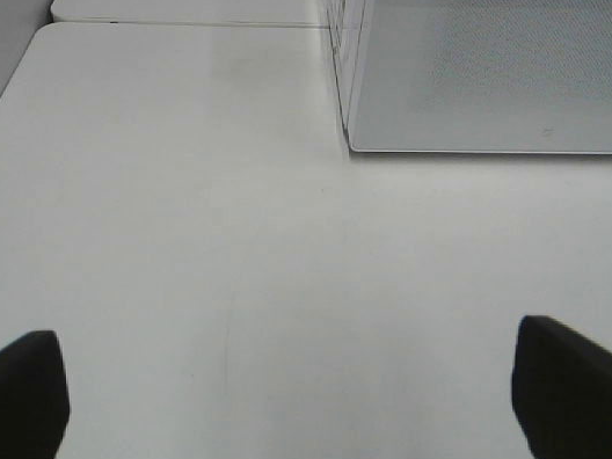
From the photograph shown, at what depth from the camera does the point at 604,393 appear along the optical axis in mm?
93

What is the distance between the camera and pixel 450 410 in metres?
0.383

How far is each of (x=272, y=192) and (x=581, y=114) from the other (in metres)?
0.276

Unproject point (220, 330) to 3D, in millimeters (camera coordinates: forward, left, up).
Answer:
(411, 61, -73)

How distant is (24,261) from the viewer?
44.0cm

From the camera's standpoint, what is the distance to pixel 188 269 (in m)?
0.445

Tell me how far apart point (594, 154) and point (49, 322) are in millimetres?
505

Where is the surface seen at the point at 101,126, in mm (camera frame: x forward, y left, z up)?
(551, 200, 100)

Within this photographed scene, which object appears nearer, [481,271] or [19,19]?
[481,271]

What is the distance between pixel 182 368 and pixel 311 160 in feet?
0.768

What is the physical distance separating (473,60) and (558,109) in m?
0.099

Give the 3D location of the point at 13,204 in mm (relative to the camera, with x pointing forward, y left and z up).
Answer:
(479, 248, 21)

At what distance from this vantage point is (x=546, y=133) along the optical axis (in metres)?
0.523

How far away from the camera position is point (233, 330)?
1.351ft

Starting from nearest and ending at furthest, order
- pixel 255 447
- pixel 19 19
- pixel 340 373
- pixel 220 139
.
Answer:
pixel 255 447, pixel 340 373, pixel 220 139, pixel 19 19

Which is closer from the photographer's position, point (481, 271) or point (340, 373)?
point (340, 373)

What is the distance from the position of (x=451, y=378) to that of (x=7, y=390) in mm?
345

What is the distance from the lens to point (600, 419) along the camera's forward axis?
0.310 feet

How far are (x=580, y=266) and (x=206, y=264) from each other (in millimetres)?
298

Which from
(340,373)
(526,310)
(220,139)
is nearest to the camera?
(340,373)

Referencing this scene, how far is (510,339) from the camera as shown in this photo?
0.423m

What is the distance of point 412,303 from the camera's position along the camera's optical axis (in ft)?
1.436

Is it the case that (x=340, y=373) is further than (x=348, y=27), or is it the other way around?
(x=348, y=27)
